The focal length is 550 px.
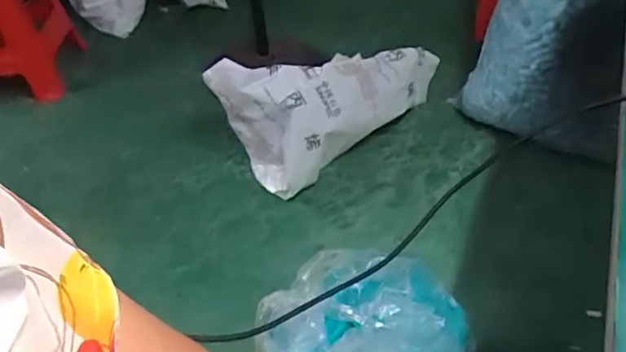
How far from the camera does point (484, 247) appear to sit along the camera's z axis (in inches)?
53.34

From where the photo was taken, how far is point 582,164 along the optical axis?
54.63 inches

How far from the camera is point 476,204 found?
1419 millimetres

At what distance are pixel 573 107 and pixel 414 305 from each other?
0.79m

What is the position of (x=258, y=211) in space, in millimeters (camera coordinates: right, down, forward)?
(-152, 100, 1537)

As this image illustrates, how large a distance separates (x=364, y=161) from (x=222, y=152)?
45.4 cm

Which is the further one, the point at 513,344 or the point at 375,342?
the point at 513,344

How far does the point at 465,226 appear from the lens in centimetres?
141.3

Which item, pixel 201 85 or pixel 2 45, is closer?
pixel 2 45

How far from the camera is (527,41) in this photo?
1.37 m

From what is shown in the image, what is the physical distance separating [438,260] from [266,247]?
437 mm

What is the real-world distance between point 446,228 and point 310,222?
1.139 feet

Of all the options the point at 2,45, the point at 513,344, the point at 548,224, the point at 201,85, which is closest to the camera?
the point at 513,344

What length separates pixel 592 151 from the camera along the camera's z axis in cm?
139.0

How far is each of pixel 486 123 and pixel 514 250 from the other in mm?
440

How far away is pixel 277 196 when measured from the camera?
150.7cm

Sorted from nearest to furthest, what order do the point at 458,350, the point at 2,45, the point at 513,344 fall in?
the point at 458,350
the point at 513,344
the point at 2,45

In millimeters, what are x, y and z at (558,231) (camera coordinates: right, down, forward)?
(598, 134, 1331)

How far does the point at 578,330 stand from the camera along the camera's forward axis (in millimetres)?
1126

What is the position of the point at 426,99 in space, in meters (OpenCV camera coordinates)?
(0.338, -0.229, 1.625)

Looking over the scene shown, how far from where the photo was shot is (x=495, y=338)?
3.872 feet

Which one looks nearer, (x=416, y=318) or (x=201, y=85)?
(x=416, y=318)

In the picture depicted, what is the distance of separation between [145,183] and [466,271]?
1.09 m
